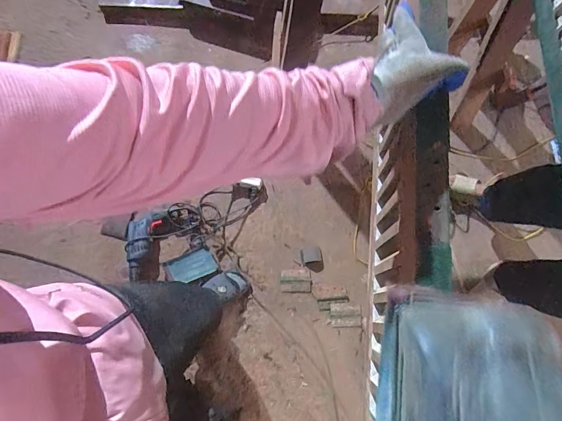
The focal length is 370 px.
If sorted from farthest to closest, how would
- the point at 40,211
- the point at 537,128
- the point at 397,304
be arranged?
1. the point at 537,128
2. the point at 397,304
3. the point at 40,211

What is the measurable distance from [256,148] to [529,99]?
58.11 inches

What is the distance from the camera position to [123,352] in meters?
0.40

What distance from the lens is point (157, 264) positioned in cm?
124.9

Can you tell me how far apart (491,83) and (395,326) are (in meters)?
1.17

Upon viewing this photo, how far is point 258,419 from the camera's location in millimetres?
1162

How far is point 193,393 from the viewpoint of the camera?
1179mm

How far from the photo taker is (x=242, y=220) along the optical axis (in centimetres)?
130.7

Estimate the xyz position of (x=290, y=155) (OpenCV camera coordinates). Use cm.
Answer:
(0.8, -4.8, 31.9)

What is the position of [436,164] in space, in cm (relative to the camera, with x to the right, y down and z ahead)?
(15.9, -4.7, 37.7)

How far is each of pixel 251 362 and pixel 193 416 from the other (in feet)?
0.78

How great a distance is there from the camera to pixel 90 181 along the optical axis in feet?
0.73

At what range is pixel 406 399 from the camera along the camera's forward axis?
0.29 metres

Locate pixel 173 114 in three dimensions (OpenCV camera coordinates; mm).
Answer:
(-70, -63, 241)

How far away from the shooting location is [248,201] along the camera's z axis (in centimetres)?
131.9

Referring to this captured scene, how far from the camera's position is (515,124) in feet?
4.55

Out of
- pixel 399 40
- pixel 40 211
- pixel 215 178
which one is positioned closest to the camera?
pixel 40 211

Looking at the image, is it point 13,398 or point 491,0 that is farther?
point 491,0

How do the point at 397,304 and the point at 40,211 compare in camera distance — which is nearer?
the point at 40,211

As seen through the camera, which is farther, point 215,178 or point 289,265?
point 289,265

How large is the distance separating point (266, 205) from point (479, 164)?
0.80 m

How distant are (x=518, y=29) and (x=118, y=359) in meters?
1.25

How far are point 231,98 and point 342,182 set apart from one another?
47.70 inches
